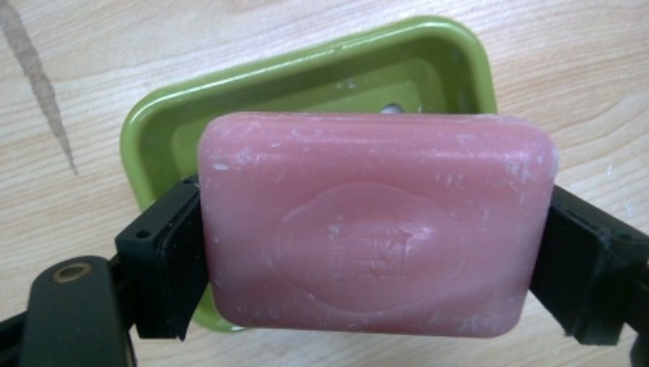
(1) Fingers open to 0.09 metres. Is the pink soap bar located at (375, 211) too wide for them?
Solution: No
(2) Looking at the pink soap bar located at (375, 211), would the green soap dish located at (409, 66) have to come closer to the camera or go farther from it to end up there?
Solution: closer
(3) In this photo, would you say the green soap dish located at (409, 66) is down or up from the pink soap bar located at (375, 211)?
Solution: up
